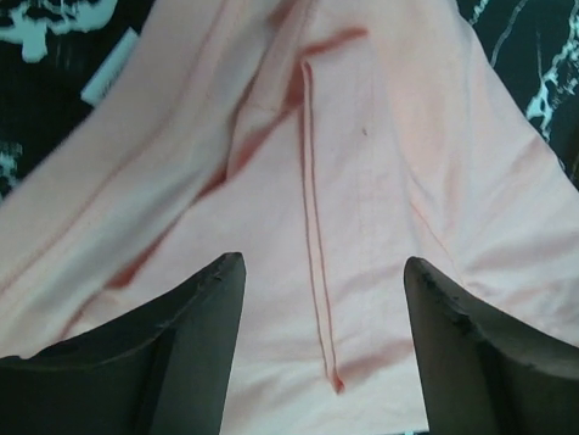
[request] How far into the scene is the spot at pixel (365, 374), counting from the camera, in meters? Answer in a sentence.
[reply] The camera sees the spot at pixel (365, 374) at a depth of 0.256 m.
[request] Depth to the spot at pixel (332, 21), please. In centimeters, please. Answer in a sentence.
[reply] Looking through the camera, the spot at pixel (332, 21) is about 16.6 cm away.
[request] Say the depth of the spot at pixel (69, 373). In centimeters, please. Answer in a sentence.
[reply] Seen from the camera, the spot at pixel (69, 373) lies at a depth of 5.5 cm.
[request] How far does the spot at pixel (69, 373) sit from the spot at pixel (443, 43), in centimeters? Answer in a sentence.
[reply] The distance of the spot at pixel (443, 43) from the spot at pixel (69, 373) is about 19.0 cm.
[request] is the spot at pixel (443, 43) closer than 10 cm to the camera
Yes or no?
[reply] no
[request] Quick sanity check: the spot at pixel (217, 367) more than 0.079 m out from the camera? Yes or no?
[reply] yes
